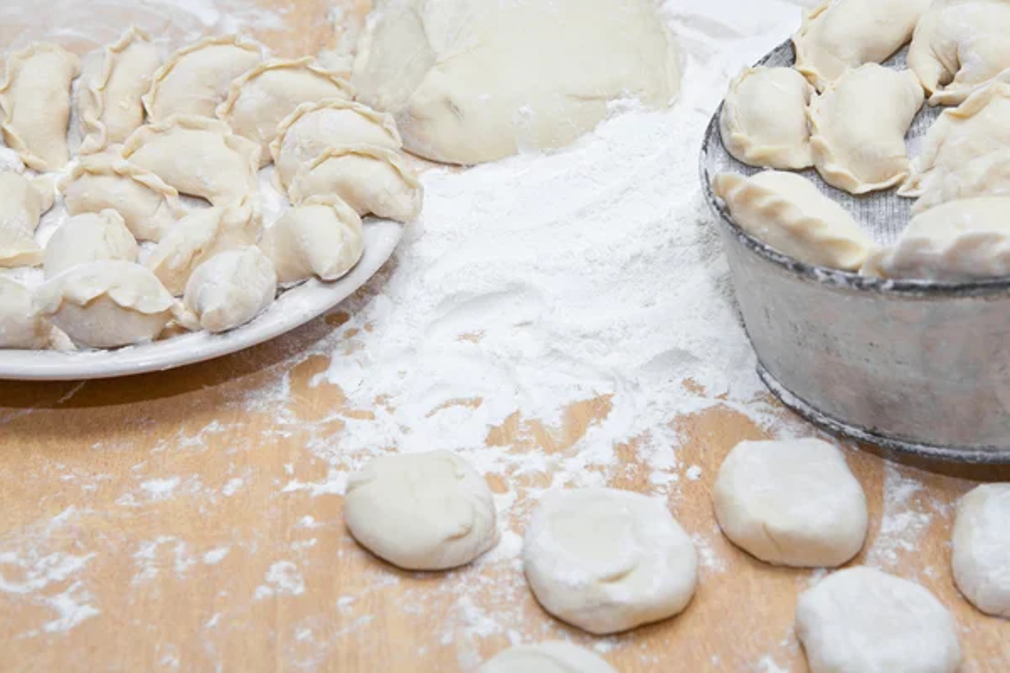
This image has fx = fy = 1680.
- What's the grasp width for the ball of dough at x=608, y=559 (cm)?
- Roughly 6.4 cm
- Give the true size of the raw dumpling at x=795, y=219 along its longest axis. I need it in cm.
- Roughly 6.4 cm
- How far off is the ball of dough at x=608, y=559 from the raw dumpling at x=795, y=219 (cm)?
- Roughly 14.4 cm
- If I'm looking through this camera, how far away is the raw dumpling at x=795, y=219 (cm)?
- Roughly 62.6 cm
